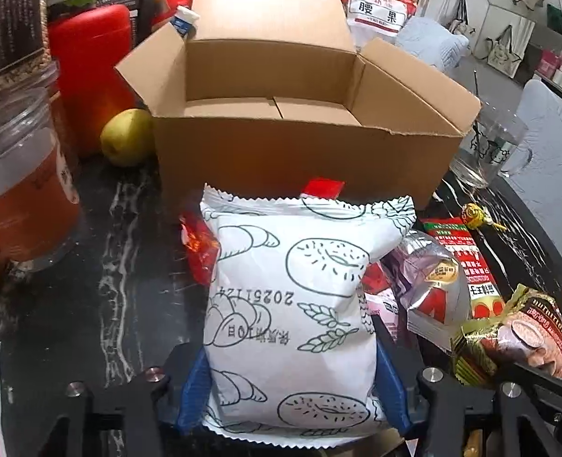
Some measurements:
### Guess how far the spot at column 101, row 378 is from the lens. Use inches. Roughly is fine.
Depth: 5 inches.

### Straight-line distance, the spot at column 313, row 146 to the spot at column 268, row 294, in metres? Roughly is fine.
It's about 0.12 metres.

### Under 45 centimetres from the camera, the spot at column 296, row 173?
yep

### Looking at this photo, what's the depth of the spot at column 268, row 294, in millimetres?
Close to 82 millimetres.

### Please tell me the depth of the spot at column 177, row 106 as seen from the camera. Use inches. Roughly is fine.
Somewhere near 10 inches.

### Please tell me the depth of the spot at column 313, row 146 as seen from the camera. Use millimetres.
The spot at column 313, row 146 sits about 177 millimetres away.

